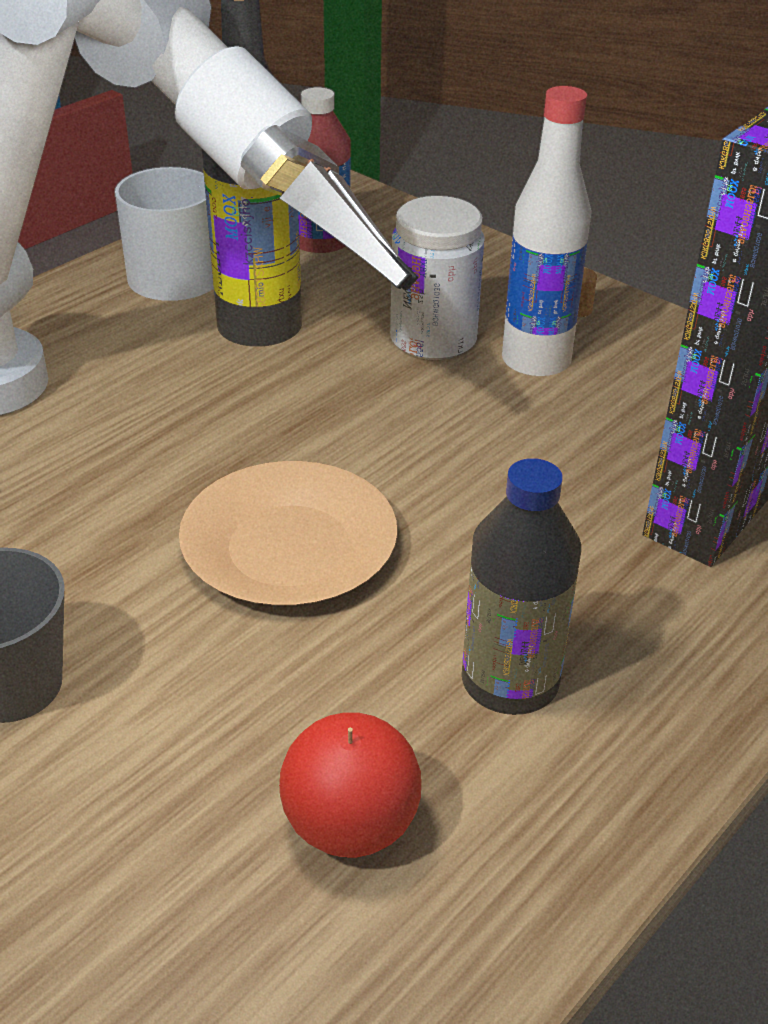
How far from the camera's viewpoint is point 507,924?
0.64 metres

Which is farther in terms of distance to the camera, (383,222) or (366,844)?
(383,222)

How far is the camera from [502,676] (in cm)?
72.7

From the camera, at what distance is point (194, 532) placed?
84.7 centimetres

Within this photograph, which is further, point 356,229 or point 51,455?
point 51,455

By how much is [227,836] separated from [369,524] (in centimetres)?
26.4

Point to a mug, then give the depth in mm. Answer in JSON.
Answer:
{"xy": [165, 236], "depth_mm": 1073}

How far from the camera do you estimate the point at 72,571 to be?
0.84 meters

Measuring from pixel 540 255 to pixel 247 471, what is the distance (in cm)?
28.9

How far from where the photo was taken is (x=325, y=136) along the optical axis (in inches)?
44.05

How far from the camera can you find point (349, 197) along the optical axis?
82.9 cm

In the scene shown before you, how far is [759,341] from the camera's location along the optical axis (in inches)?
28.89

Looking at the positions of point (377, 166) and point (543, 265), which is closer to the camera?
point (543, 265)

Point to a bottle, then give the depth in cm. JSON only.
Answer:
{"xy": [549, 245], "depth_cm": 95.1}

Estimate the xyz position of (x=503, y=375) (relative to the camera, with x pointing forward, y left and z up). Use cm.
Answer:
(102.9, -10.1, 11.6)

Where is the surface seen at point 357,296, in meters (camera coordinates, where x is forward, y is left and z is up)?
(1.125, 0.025, 0.199)

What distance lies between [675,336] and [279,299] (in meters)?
0.35

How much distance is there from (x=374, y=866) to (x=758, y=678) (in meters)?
0.28

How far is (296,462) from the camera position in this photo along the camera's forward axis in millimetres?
903
